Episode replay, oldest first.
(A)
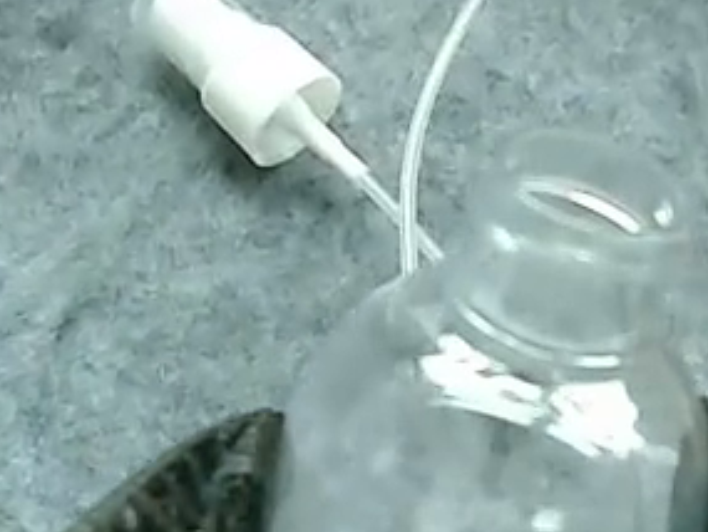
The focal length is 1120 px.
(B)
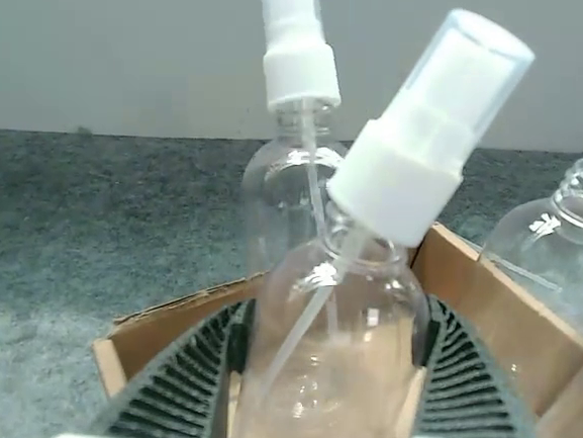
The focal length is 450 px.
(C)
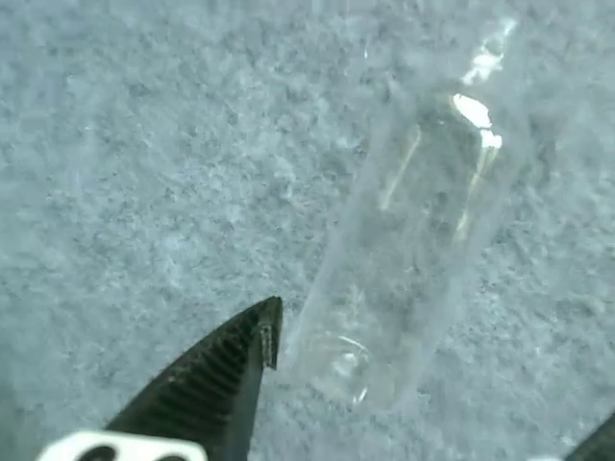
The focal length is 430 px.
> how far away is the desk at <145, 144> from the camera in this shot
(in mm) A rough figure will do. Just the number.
168
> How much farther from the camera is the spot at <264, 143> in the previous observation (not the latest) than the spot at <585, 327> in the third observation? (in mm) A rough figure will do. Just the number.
206
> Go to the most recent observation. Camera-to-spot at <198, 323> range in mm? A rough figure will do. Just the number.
169
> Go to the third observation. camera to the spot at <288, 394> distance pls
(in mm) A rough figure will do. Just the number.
163
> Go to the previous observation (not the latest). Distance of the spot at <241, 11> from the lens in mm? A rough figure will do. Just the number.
294
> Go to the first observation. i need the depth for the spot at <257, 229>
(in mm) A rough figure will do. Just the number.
224
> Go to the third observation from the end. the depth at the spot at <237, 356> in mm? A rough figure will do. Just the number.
216
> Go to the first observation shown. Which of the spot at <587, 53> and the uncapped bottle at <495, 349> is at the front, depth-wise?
uncapped bottle at <495, 349>
